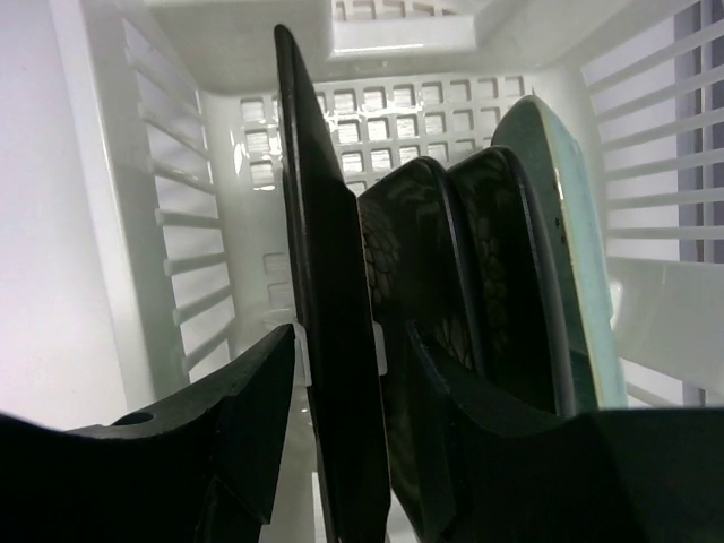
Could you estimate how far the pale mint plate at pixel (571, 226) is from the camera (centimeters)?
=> 21.5 centimetres.
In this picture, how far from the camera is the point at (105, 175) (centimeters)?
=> 15.4 centimetres.
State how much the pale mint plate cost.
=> Can't tell from the photo.
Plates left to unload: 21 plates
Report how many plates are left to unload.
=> There are 21 plates left to unload.
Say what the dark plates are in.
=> The dark plates are in a white plastic basket.
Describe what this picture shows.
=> A black gripper reaches into a white plastic basket and straddles a dark plate standing on edge, with more dark plates and a pale mint one beside it.
